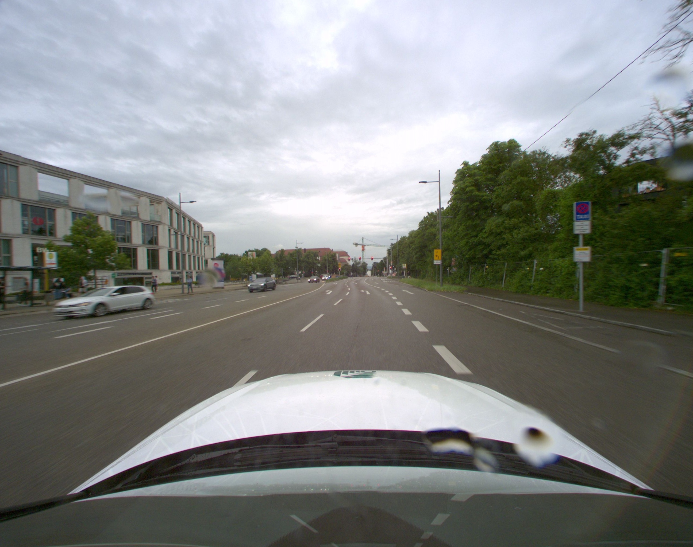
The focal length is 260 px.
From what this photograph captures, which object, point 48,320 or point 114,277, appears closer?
point 48,320

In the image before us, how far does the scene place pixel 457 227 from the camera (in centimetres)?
3027

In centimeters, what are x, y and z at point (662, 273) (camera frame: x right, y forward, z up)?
(1069, 892, -4)

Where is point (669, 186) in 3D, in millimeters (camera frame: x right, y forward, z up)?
(12175, 9940, 3222)

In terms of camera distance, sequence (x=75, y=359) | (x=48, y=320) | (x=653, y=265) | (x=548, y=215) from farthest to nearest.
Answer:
(x=548, y=215) > (x=48, y=320) > (x=653, y=265) > (x=75, y=359)

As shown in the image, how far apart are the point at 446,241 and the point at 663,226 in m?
25.1

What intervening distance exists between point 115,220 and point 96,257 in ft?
81.3

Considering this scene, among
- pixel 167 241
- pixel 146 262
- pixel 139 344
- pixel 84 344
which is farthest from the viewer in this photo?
pixel 167 241

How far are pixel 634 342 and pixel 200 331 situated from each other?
10278 millimetres

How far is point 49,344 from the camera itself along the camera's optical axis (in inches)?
252

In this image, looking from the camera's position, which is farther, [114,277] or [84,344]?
[114,277]

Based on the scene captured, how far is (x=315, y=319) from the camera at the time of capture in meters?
8.86

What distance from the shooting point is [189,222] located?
6073 centimetres

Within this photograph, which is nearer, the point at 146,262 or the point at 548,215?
the point at 548,215

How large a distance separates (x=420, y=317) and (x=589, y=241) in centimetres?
1123

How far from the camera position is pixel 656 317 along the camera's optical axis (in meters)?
7.29

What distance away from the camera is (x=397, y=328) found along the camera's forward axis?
738 centimetres

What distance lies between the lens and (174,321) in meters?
9.23

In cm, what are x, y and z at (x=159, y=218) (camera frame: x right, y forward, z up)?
(-3257, 4403, 891)

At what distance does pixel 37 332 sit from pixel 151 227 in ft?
137

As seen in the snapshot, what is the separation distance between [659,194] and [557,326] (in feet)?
24.7

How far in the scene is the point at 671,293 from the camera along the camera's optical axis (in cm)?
941

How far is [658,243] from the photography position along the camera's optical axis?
10.1 meters
